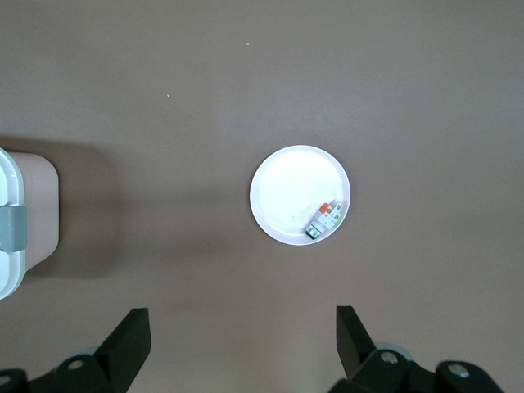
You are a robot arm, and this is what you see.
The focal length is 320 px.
If the end effector wanted to touch the white plate seen at x=300, y=178, how should it shift along each of its own axes (centimetres)?
Right by 8.4 centimetres, up by 4.6 centimetres and forward by 43.4 centimetres
